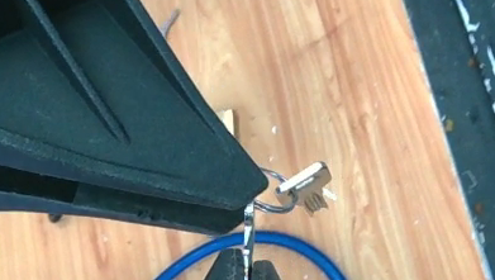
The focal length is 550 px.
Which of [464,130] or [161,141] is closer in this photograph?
[161,141]

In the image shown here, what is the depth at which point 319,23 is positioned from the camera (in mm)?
499

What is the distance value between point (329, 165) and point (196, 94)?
33.0cm

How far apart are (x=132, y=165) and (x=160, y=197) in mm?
11

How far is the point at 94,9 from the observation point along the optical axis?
0.515 ft

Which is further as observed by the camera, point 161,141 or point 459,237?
point 459,237

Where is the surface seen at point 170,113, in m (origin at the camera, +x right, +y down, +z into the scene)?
(-0.020, -0.007, 0.144)

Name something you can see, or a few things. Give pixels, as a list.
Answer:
- thin flat key (248, 230)

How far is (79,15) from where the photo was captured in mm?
155

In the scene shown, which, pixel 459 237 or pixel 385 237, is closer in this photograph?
pixel 459 237

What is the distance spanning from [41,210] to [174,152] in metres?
0.05

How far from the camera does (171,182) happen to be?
0.443 ft

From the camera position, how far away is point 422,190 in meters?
0.42

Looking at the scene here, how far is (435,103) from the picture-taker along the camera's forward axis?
43.9cm

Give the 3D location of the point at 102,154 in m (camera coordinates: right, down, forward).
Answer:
(-0.036, 0.004, 0.135)

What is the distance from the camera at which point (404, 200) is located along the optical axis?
1.408 ft

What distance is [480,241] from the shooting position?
400 mm

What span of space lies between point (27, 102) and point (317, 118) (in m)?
0.36
